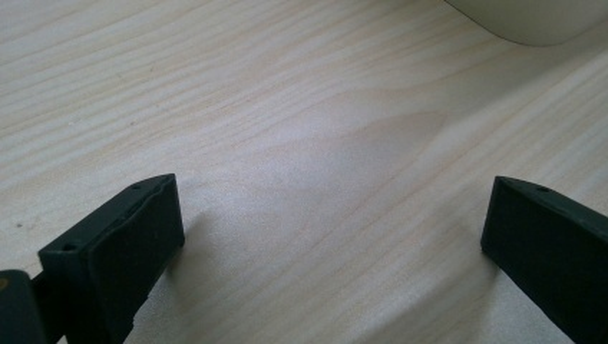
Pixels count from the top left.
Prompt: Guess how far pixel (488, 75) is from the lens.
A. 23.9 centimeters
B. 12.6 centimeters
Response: B.

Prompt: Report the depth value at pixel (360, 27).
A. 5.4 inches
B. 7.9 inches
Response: A.

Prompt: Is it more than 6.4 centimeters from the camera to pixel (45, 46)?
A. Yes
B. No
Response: A.

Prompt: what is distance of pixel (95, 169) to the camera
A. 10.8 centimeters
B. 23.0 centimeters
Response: A.

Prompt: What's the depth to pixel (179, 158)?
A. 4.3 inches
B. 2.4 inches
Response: A.

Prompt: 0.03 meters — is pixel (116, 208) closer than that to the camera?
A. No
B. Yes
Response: A.

